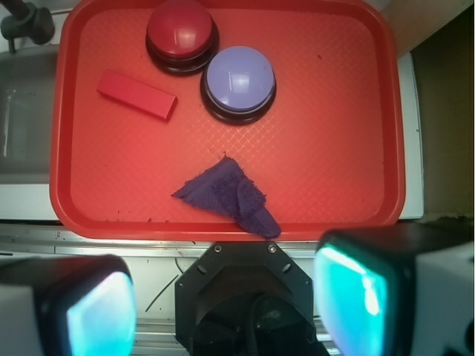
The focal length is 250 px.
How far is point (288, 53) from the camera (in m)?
0.288
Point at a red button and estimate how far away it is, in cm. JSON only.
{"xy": [179, 33], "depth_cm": 25.4}
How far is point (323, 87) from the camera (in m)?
0.288
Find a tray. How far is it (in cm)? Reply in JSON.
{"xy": [341, 170], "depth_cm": 28.4}
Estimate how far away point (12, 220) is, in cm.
27.6
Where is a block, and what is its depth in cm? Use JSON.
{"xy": [137, 96], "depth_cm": 26.6}
